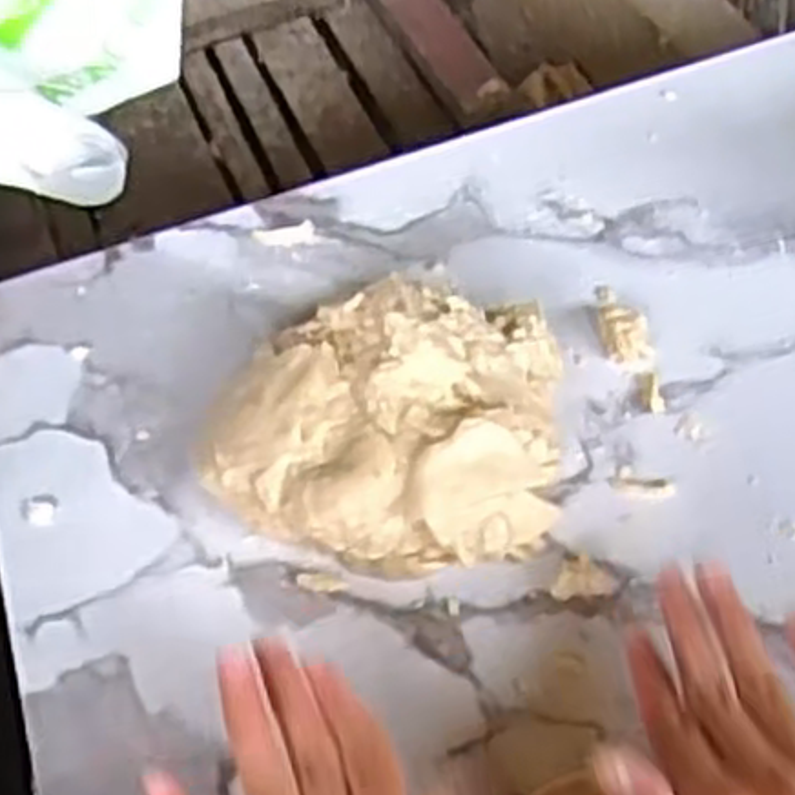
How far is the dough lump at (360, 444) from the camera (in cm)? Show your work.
Edges: (203, 451), (563, 451)
Real span ≈ 13.9 cm
Apparent span = 563 - 203 = 360 px
Focal length ≈ 1270 px
Distance = focal length * real span / apparent span = 1270 * 13.9 / 360 = 49.0 cm
